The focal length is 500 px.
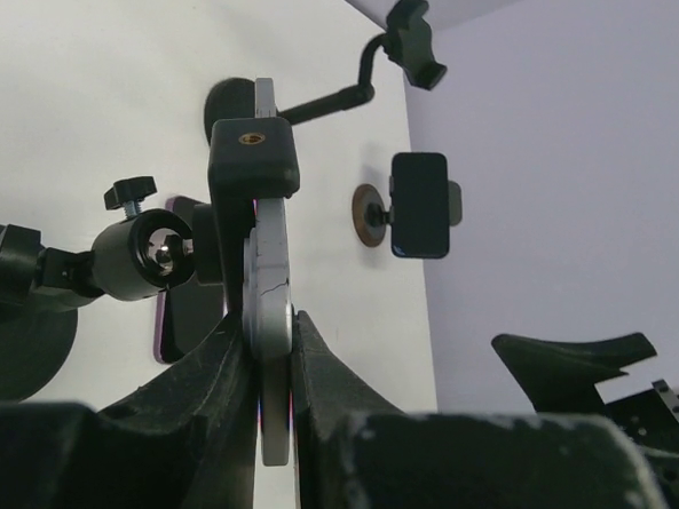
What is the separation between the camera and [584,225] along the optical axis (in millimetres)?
803

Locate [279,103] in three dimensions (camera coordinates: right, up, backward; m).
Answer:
(-0.071, 0.177, -0.580)

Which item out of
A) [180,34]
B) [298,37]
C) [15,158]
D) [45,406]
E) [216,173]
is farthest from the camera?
[298,37]

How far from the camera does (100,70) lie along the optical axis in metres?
0.379

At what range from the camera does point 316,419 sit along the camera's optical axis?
2.72 inches

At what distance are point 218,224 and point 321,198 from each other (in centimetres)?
50.8

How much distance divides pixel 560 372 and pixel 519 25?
65.7cm

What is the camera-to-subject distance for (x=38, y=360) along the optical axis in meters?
0.299

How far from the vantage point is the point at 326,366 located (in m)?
0.096

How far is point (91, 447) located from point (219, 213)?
0.099 meters

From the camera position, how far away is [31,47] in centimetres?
33.4

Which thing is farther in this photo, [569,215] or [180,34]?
[569,215]

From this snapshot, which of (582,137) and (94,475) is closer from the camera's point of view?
(94,475)

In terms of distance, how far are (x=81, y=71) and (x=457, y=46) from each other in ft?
2.326

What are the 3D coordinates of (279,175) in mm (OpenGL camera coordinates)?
(-16, 21, -129)

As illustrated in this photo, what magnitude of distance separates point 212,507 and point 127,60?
1.379ft

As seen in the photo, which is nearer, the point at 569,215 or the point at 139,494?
the point at 139,494

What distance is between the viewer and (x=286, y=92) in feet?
1.951

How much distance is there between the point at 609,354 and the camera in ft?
1.319

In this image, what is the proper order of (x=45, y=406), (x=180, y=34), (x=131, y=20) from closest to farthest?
(x=45, y=406) → (x=131, y=20) → (x=180, y=34)

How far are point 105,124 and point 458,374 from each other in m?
0.730

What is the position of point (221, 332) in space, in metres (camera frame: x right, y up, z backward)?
(-0.029, -0.019, -0.117)

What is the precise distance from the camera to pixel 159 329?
39.9 cm
